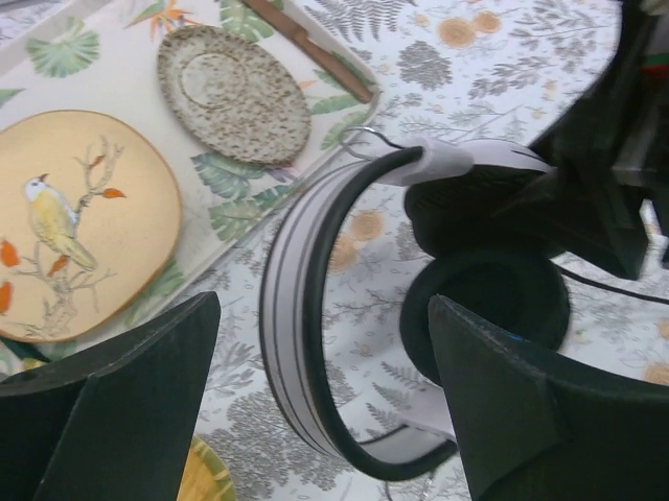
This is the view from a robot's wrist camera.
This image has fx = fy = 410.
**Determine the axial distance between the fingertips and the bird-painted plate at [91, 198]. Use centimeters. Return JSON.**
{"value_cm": 19.0}

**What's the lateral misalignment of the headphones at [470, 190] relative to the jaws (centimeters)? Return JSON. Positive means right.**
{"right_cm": 8.0}

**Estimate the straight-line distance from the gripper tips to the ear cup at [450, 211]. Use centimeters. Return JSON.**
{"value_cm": 12.6}

